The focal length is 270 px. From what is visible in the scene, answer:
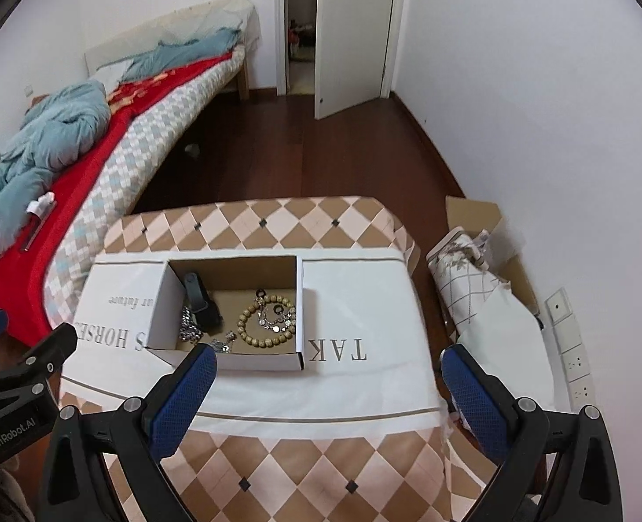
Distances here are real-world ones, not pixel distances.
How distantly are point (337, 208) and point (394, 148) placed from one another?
3.970 feet

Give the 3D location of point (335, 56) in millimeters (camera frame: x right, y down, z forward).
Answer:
(80, -1281, 1347)

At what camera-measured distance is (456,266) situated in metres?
0.703

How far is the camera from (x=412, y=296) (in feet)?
1.241

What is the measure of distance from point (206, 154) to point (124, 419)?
160.7 cm

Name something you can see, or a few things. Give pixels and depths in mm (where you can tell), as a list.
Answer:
- open cardboard box (298, 312): 278 mm
- black smartwatch (203, 301): 310 mm
- silver chain (190, 328)
- wooden bead bracelet (267, 321)
- checkered cover (295, 475): 233 mm

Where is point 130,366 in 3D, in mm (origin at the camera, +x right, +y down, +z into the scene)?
(-273, 147, 293)

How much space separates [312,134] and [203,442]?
1.612 m

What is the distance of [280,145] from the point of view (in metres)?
1.437

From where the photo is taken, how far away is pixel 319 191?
1.193m

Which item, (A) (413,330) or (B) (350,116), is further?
(B) (350,116)

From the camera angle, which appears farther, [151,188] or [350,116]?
[350,116]

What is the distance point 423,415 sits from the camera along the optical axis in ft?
0.893

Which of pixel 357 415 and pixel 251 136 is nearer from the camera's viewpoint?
pixel 357 415

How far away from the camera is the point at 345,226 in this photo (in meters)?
0.451

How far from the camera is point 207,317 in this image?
12.39 inches

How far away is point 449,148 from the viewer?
3.939 ft

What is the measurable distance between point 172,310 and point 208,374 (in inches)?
10.48
